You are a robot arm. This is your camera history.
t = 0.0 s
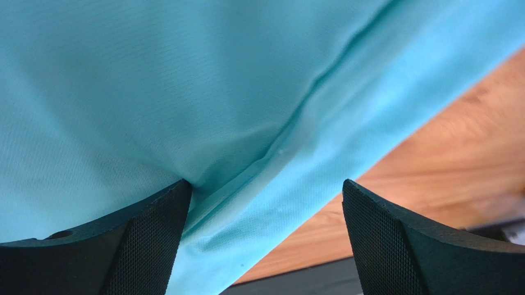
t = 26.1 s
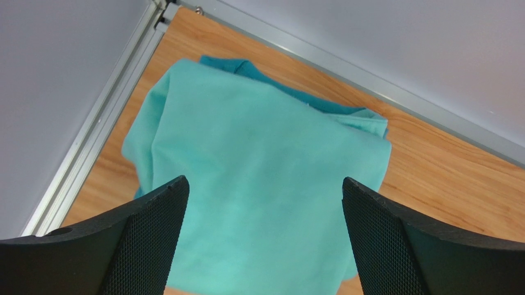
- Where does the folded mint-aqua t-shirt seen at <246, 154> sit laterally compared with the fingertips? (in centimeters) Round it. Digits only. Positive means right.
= -2
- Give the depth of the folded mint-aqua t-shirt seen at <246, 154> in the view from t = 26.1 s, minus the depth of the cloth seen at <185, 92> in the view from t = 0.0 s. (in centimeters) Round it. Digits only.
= 14
